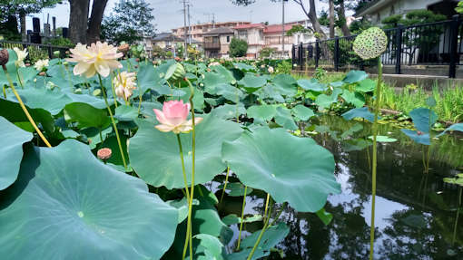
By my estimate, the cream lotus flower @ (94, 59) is 1.34 meters from the camera.
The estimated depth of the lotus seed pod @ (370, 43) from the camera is 1.26 meters.
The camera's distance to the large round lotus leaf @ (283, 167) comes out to 1.48 meters.
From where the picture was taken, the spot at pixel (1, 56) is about 1.23 meters away.
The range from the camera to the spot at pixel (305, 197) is 1.28 meters.
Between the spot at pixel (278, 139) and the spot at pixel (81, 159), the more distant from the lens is the spot at pixel (278, 139).
